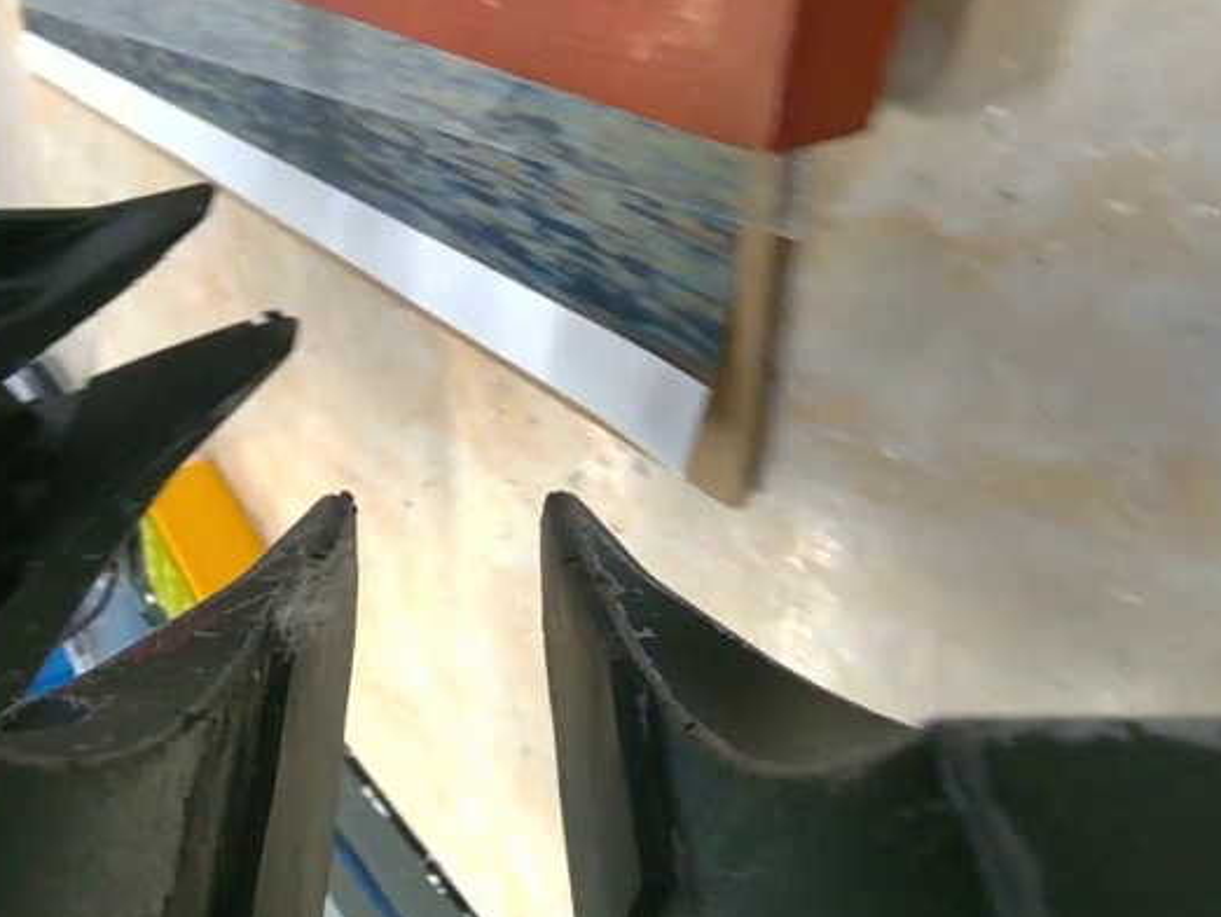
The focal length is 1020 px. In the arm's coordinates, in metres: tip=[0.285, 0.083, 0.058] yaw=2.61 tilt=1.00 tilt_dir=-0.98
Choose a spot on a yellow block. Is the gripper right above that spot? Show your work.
Yellow block: pixel (195, 513)
Spot straight below the gripper: (664, 425)
Error right in the picture ~ -0.236 m
Error up in the picture ~ -0.157 m
Picture right, in the arm's axes = (cos(yaw), sin(yaw)) = (cos(2.61), sin(2.61)) = (-0.862, 0.507)
Picture up, in the arm's axes = (-sin(yaw), cos(yaw)) = (-0.507, -0.862)
Move = error right * picture right + error up * picture up = -0.236 * (-0.862, 0.507) + (-0.157) * (-0.507, -0.862) = (0.283, 0.016) m
New position = tip + move = (0.285, 0.083) + (0.283, 0.016) = (0.568, 0.099) m
Length of the move = sqrt(0.283**2 + 0.016**2) = 0.283 m
Lined up (within 0.02 m)? 0.283 >= 0.02, so no
